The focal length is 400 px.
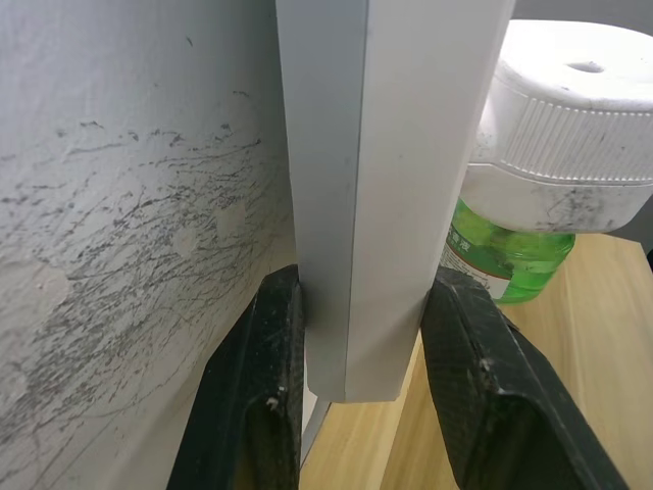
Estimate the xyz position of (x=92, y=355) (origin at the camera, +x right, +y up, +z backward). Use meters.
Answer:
(-0.041, -0.020, -0.071)

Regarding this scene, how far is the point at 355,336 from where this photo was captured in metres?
0.09

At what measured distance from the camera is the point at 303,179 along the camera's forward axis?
0.07m

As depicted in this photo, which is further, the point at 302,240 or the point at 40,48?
the point at 302,240

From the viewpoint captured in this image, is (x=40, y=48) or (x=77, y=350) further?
(x=77, y=350)

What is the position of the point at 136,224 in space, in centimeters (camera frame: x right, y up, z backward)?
(-3.2, 0.3, -6.9)

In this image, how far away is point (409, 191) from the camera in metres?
0.07

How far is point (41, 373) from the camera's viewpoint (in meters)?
0.06

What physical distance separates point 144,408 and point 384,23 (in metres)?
0.09

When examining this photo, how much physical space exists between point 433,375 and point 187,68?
72 millimetres

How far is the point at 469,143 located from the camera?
63 millimetres

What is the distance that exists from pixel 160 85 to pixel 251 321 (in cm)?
4.3

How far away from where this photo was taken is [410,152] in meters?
0.06

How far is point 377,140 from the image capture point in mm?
62

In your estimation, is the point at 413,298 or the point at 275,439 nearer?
the point at 275,439

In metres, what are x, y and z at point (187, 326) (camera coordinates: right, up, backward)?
(-0.030, -0.019, -0.091)

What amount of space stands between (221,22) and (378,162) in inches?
1.46

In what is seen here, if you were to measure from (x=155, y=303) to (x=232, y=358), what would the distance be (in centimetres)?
2.2

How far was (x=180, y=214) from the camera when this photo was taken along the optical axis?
78 mm

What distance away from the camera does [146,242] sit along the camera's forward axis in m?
0.07
